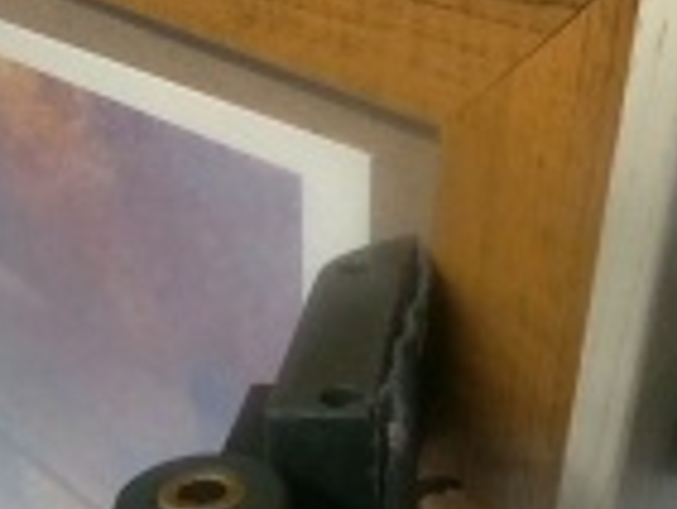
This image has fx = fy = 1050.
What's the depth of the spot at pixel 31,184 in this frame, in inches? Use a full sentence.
The spot at pixel 31,184 lies at roughly 6.6 inches from the camera.

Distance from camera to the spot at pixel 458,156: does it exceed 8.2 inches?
no

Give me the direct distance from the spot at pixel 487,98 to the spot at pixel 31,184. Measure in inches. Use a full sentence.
The Euclidean distance from the spot at pixel 487,98 to the spot at pixel 31,184 measures 4.1 inches.

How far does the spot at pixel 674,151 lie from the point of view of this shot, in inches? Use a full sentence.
Relative to the camera, the spot at pixel 674,151 sits at a depth of 2.7 inches.

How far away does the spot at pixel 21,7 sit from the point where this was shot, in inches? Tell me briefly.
The spot at pixel 21,7 sits 5.9 inches from the camera.

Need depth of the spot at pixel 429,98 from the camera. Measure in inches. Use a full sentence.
The range from the camera to the spot at pixel 429,98 is 3.4 inches.

